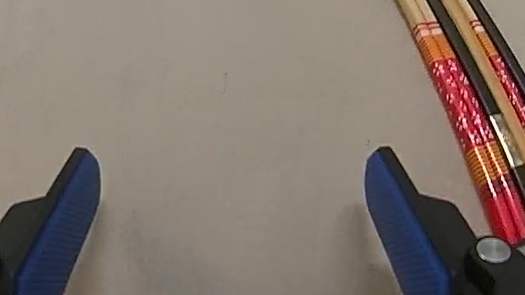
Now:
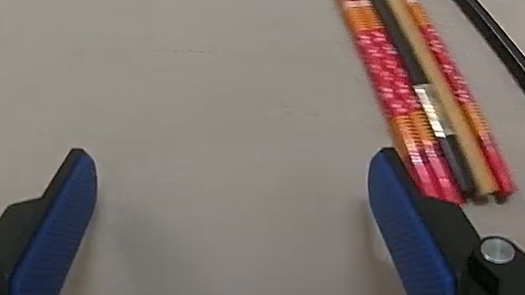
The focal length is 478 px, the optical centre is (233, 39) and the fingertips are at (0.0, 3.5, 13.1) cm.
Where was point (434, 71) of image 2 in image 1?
[504, 102]
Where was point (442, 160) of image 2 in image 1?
[515, 191]
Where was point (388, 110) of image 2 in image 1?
[464, 140]
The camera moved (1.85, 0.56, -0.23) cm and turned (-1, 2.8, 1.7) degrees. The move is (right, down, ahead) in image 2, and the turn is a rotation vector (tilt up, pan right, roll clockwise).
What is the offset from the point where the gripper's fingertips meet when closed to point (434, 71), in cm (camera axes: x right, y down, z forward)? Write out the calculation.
Same point in image 1: (504, 102)
Lens distortion: too large to triangulate
Depth by eye ≈ 15.0 cm
Right of the camera ≈ 6.8 cm
Down from the camera ≈ 1.1 cm
Offset = (right, down, depth) − fingertips = (6.8, 1.1, 15.0) − (0.0, 3.5, 13.1) = (6.8, -2.4, 1.9) cm
Between the fingers? no
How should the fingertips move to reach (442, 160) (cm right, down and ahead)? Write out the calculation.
Same point in image 1: (515, 191)
Lens distortion: too large to triangulate
Depth by eye ≈ 12.8 cm
Right of the camera ≈ 6.2 cm
Down from the camera ≈ 3.6 cm
Offset = (right, down, depth) − fingertips = (6.2, 3.6, 12.8) − (0.0, 3.5, 13.1) = (6.2, 0.1, -0.3) cm
Between the fingers? no
